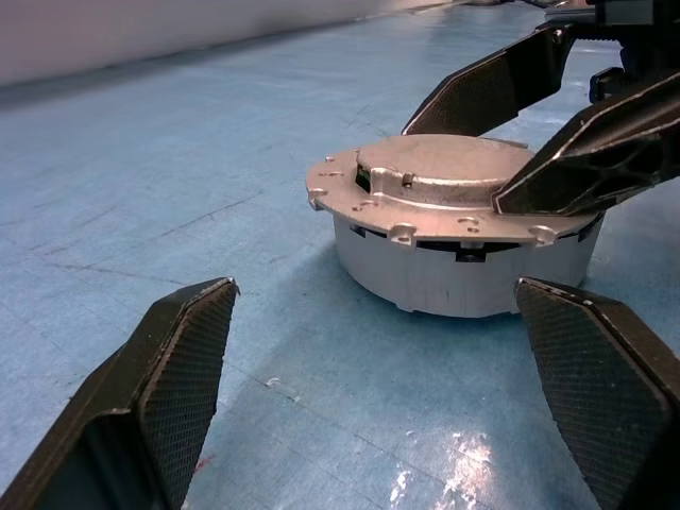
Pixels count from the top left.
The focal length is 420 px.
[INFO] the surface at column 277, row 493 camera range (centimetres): 10
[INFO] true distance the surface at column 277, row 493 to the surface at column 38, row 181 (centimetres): 26
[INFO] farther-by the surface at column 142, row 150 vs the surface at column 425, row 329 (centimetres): 16
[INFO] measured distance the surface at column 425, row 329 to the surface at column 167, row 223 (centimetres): 14
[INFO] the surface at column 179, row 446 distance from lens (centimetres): 7
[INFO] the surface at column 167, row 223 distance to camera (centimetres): 21
